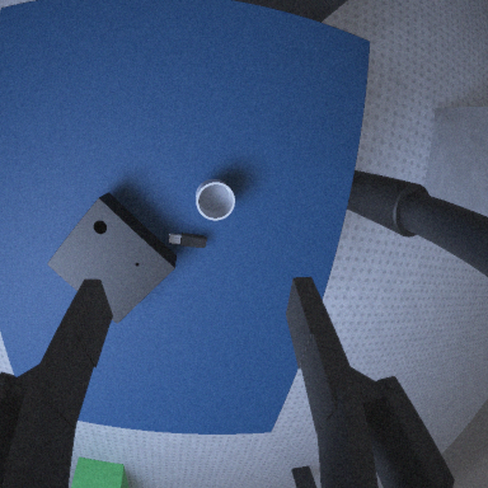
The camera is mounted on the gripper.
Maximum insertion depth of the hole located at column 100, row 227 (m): 0.024 m
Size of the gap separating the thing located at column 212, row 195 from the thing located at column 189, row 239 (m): 0.032 m
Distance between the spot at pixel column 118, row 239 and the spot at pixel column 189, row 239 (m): 0.093 m
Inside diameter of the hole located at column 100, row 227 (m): 0.018 m
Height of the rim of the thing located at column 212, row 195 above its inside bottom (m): 0.037 m
